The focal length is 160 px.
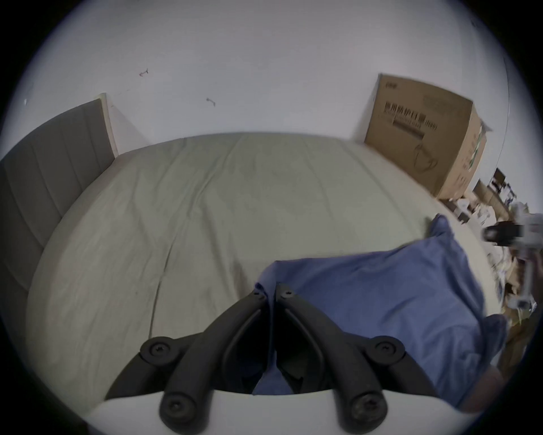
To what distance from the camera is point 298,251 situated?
232mm

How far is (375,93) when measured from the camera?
0.649m

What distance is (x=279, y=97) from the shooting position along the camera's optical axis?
2.101 feet

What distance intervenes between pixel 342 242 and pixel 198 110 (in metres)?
0.802

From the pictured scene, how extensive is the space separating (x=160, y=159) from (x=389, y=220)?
0.719 meters

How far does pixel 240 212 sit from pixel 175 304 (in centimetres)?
18.3

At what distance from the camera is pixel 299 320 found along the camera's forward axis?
0.217ft

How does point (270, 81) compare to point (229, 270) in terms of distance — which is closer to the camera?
point (229, 270)

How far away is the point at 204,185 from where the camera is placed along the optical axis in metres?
0.342

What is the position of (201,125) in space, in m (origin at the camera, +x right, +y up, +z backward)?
(-0.343, 0.452, -0.657)

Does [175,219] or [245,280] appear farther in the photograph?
[175,219]

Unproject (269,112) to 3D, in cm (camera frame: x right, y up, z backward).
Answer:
(-1.1, 52.5, -68.6)

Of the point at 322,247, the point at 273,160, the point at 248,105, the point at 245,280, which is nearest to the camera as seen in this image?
the point at 245,280

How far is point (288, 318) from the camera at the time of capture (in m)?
0.073

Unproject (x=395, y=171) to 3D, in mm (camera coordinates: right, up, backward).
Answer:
(564, 214, -572)

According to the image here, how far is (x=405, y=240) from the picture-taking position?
26.1 cm

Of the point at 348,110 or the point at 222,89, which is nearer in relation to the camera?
the point at 222,89

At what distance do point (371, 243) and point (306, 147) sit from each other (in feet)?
1.545

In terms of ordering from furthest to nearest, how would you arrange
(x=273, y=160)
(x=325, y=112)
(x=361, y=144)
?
(x=361, y=144)
(x=325, y=112)
(x=273, y=160)

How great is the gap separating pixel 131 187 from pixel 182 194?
199 mm

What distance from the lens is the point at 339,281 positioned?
0.195m

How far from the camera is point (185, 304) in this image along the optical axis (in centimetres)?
15.9

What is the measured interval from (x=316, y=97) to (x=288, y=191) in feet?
2.211
